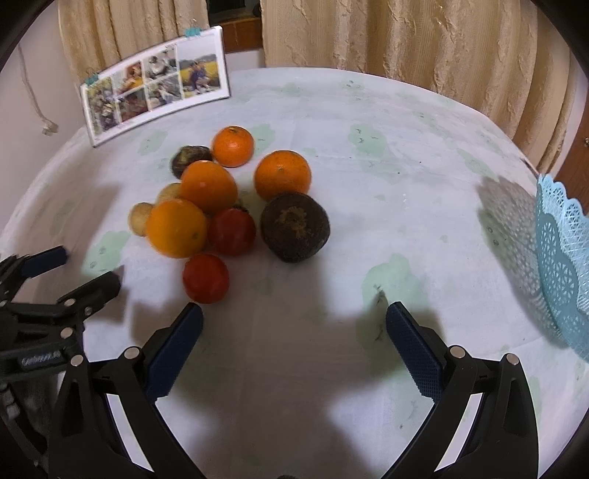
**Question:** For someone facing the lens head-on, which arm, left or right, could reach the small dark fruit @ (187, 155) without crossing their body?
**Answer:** right

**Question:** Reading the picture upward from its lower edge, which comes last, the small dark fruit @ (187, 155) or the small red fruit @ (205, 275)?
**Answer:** the small dark fruit

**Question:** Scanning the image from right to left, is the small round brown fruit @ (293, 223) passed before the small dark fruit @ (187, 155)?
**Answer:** yes

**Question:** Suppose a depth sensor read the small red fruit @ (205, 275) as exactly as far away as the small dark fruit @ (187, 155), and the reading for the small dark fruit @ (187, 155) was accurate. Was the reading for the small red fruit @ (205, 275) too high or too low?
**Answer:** too high

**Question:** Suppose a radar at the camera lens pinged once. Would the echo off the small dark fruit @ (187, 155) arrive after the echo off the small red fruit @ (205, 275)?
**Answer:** yes

